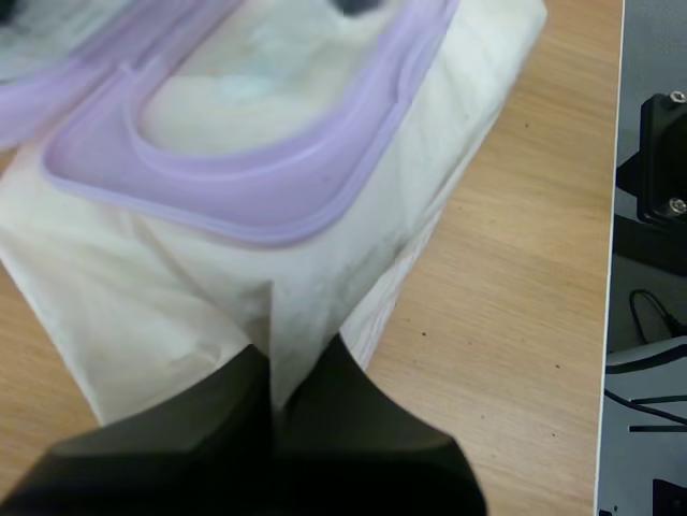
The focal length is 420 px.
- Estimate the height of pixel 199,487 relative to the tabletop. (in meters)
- around 0.091 metres
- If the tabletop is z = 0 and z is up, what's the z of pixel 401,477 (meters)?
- around 0.098 metres
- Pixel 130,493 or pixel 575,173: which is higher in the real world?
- pixel 130,493
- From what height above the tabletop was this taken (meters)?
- around 0.150 metres
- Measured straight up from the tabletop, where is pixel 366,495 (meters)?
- around 0.097 metres
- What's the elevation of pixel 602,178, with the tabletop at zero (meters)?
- around 0.000 metres
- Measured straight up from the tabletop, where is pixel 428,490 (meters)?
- around 0.098 metres
